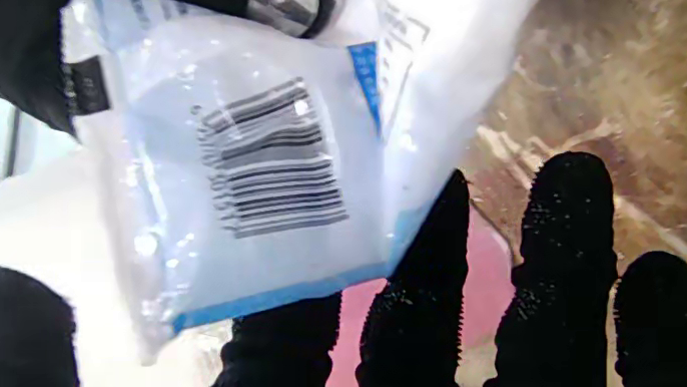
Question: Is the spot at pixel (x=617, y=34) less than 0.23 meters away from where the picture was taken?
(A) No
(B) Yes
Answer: (B) Yes

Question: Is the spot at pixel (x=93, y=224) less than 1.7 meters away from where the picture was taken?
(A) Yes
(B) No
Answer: (A) Yes

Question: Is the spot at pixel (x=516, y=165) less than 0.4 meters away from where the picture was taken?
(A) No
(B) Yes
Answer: (B) Yes

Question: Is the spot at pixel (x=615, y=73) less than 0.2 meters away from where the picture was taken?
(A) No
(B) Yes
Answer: (B) Yes

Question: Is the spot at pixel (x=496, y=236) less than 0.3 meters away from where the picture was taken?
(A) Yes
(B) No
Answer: (A) Yes

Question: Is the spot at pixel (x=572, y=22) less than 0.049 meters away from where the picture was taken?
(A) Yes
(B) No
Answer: (B) No

